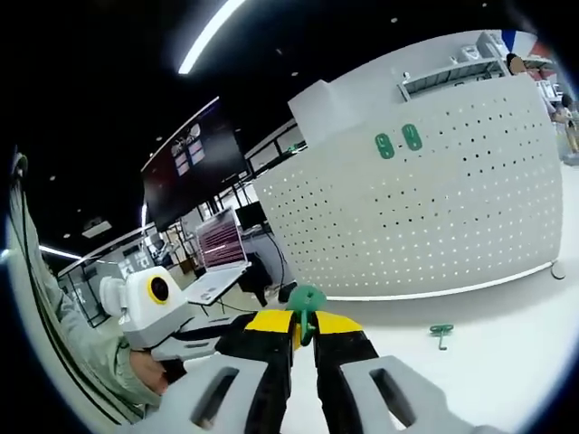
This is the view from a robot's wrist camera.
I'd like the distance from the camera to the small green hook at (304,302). 11.8 cm
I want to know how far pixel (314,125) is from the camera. 269.5 cm
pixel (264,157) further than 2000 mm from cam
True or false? true
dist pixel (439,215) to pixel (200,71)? 245.2 cm
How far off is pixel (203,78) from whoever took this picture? 155.1 cm
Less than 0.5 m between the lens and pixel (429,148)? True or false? true
